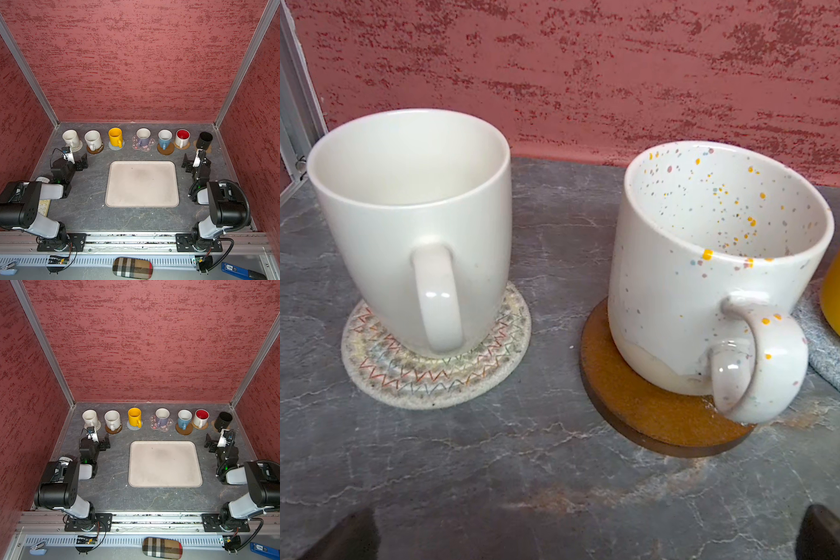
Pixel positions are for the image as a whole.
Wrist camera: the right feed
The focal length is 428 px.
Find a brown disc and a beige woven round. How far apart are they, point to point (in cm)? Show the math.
Brown disc: at (647, 411), depth ≈ 21.7 cm
Beige woven round: at (437, 371), depth ≈ 23.1 cm
Offset across the image ≈ 11.3 cm
Depth offset = 23.1 - 21.7 = 1.4 cm
Straight-line distance = √(offset across the image² + depth offset²) = √(11.3² + 1.4²) = 11.4 cm
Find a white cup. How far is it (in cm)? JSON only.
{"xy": [418, 219], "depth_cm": 15.9}
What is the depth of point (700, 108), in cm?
41.0
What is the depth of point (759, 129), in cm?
42.1
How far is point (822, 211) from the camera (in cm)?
18.2
